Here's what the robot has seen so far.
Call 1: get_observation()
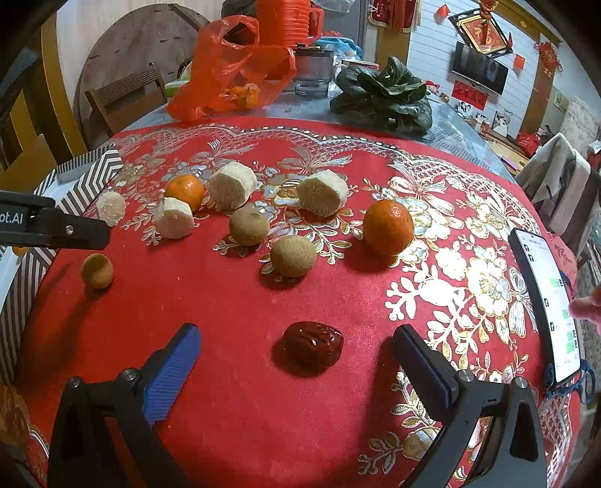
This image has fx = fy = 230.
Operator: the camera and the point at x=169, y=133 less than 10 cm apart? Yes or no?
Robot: No.
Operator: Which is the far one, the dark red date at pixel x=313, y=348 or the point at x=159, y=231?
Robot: The point at x=159, y=231.
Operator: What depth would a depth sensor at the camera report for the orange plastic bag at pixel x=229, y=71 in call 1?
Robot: 22.9 cm.
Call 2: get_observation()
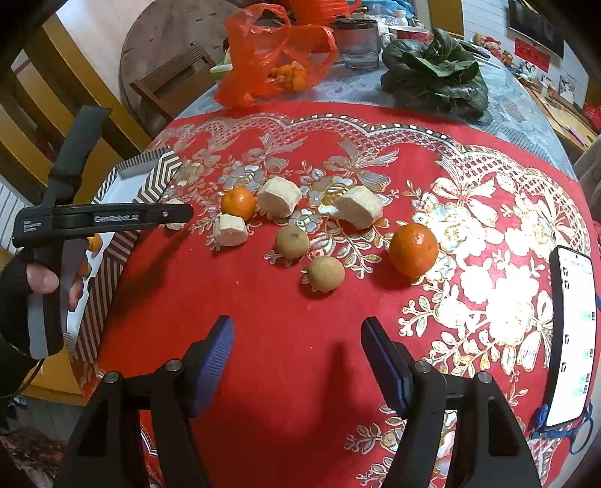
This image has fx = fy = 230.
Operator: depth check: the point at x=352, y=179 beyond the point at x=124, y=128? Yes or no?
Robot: No.
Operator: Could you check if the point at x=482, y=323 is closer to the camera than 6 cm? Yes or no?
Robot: No.
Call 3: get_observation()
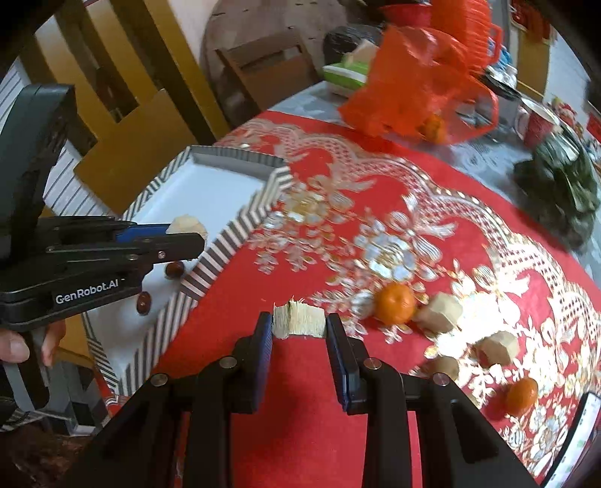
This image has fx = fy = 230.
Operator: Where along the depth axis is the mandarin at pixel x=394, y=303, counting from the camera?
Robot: 15.5 cm.
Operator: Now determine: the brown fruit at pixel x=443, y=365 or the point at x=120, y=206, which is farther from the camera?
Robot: The point at x=120, y=206.
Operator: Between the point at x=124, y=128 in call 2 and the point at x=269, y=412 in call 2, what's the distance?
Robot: 101.8 cm.
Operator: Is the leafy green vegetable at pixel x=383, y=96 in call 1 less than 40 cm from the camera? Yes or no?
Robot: Yes.
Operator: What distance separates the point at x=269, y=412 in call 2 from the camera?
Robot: 13.5 cm.
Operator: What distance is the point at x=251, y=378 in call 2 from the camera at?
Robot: 14.9 cm.
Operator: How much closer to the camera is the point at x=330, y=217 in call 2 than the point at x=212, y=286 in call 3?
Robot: 4.2 cm.
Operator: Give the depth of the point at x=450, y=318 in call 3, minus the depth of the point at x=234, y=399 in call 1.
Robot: 4.1 cm.
